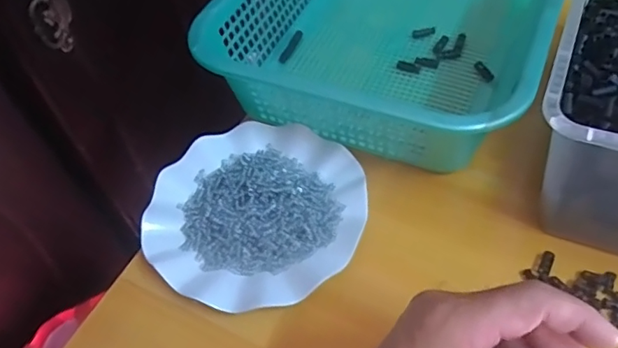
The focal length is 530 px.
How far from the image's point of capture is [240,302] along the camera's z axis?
39.9 cm

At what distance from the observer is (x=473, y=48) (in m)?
0.560

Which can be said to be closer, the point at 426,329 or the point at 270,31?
the point at 426,329

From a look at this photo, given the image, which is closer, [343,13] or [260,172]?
[260,172]

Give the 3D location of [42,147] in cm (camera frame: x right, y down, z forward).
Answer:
(-36.5, -3.6, 72.4)

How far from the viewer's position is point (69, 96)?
0.673m

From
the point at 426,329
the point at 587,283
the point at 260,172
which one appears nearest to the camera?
the point at 426,329

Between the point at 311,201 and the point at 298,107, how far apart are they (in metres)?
0.085

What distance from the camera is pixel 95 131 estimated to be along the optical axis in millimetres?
733

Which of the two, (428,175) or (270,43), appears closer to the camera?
(428,175)

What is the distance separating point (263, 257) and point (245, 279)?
0.072ft

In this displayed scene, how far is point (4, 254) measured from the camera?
73.7cm

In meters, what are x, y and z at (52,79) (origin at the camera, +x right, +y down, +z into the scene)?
(-0.311, -0.115, 0.640)

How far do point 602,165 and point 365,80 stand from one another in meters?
0.238

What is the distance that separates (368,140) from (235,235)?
14.5cm

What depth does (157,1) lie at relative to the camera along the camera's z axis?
749 millimetres

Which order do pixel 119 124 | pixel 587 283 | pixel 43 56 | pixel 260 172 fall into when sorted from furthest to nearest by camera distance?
pixel 119 124 > pixel 43 56 > pixel 260 172 > pixel 587 283

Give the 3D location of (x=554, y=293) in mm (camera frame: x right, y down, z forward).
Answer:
(112, 55, 241)

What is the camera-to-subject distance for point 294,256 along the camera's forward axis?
0.424 metres

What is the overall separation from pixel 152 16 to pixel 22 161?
26.7cm

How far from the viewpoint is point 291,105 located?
47.1cm

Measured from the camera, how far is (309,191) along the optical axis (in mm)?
457

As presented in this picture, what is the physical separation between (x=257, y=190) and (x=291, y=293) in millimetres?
101
